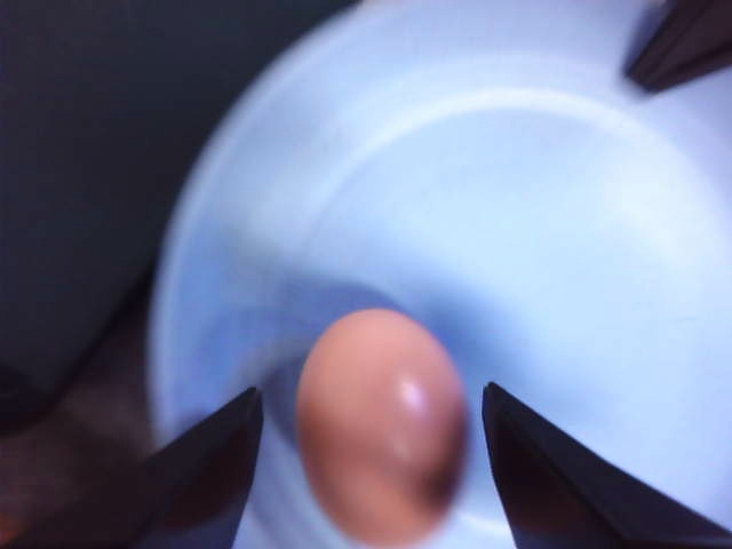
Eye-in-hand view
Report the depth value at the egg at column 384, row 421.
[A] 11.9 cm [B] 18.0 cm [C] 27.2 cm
A
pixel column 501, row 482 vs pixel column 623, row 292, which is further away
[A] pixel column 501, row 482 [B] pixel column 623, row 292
B
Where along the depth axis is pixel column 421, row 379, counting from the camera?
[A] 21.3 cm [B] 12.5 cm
B
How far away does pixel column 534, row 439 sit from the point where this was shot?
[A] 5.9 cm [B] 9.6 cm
B
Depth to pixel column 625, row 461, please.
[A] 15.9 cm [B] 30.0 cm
A
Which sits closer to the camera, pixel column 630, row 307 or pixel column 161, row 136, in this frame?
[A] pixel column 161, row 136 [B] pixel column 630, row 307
B
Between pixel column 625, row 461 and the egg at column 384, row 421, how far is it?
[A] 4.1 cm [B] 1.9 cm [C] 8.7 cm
C
